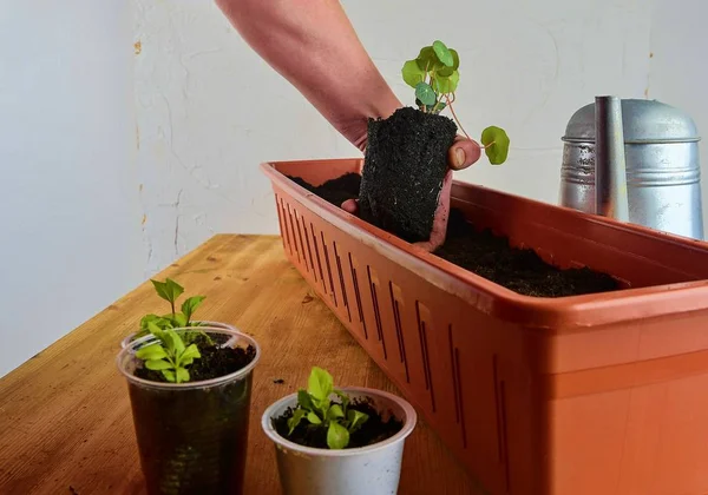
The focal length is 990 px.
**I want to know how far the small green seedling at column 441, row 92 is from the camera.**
42.1 inches.

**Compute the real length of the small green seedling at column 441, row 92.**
5.7 inches.

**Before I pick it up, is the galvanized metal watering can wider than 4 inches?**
Yes.

